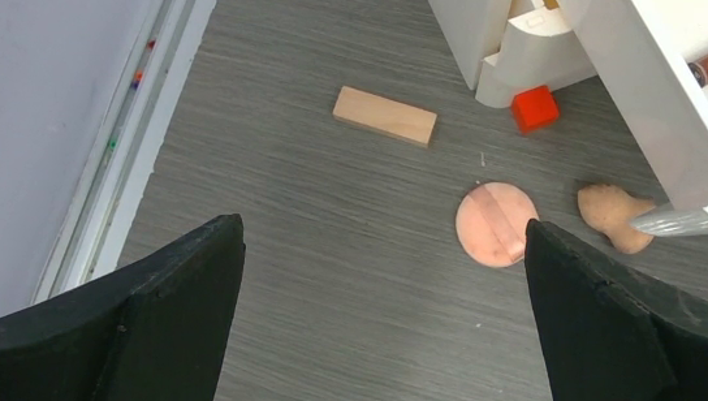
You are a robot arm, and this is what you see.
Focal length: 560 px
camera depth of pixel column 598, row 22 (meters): 0.232
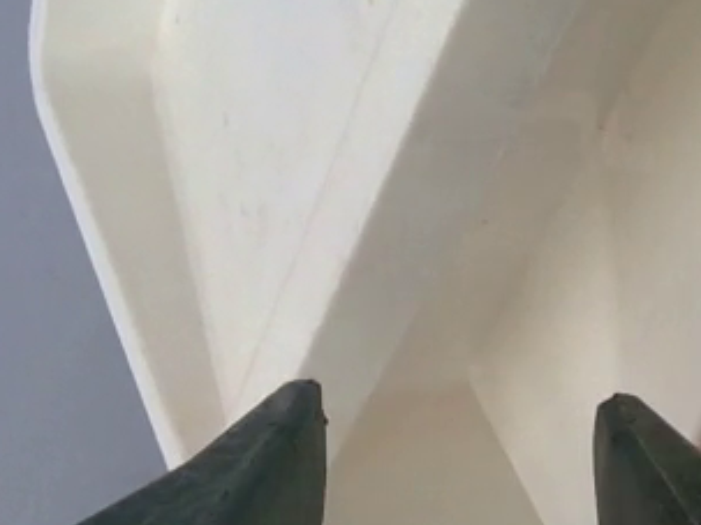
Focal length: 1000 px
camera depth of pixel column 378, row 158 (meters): 0.164
